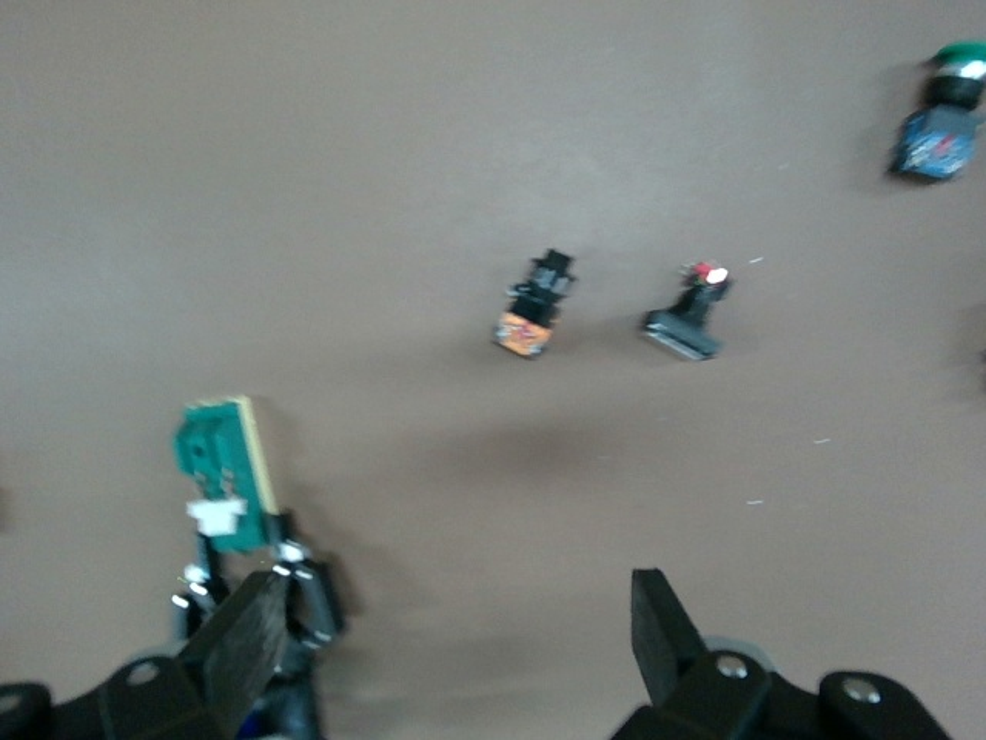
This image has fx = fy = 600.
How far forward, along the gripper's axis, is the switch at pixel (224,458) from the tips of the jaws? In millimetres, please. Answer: 276
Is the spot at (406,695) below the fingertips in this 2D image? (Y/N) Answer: Y.
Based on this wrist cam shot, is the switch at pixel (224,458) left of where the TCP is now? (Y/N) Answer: Y.
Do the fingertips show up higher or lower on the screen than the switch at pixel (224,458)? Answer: Lower.
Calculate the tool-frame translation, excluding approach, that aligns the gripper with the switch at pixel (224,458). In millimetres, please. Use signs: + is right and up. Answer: [-189, -36]
